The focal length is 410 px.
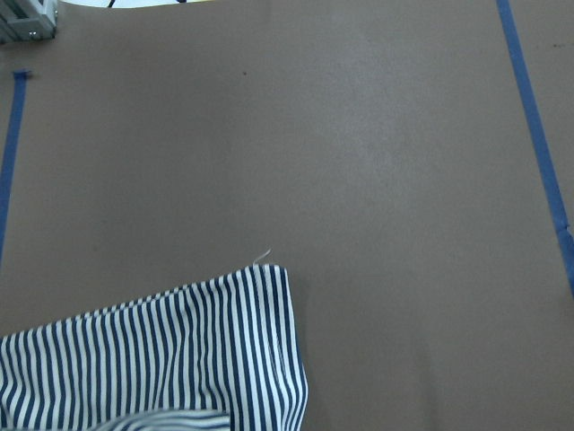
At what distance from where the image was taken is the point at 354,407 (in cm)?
25.8

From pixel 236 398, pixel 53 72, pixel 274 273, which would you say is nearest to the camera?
pixel 236 398

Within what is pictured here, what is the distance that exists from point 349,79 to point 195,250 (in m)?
0.18

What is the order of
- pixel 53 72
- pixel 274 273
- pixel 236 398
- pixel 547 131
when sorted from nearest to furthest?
pixel 236 398, pixel 274 273, pixel 547 131, pixel 53 72

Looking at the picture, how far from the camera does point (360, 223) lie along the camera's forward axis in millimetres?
293

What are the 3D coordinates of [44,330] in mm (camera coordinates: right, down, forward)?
(-163, 78, 276)

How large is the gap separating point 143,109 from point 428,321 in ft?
0.87

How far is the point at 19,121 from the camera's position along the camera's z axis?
33.2cm

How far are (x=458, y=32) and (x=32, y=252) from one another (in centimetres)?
36.9

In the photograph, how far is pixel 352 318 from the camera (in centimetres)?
27.4

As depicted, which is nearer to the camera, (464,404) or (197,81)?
(464,404)

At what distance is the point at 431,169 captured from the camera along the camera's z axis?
30.2 cm

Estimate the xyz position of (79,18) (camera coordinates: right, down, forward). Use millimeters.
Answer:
(-179, -168, 355)

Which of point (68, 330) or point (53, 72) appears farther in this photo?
point (53, 72)

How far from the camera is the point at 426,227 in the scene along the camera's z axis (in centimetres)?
29.0

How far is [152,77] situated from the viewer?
33.8 centimetres

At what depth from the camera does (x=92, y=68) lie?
34.4 centimetres

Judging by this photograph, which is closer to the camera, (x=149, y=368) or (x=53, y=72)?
(x=149, y=368)

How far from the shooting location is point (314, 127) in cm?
31.8

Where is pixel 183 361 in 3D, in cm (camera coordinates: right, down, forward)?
(-6.7, 9.4, 26.4)

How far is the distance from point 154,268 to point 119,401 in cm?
8.6

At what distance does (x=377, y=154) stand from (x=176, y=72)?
0.577ft

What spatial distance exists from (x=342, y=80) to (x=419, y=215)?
124 millimetres
